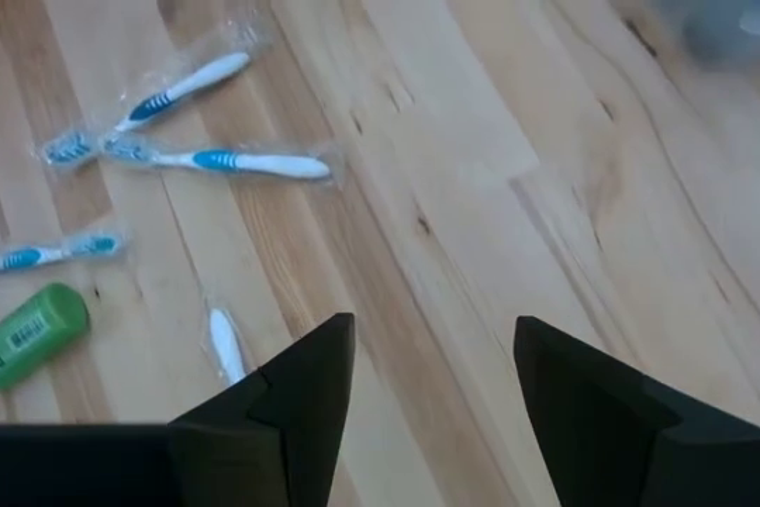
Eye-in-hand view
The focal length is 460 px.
[request] Which side of the green bottle near column 48, row 321 is its near side to the gripper, right or left, as the camera sees it? Return JSON.
[reply] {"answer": "right"}
[request] Which side should I shove the green bottle near column 48, row 321 from, left or right, so it slides out of the frame across the closer side edge? Return JSON.
[reply] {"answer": "right"}
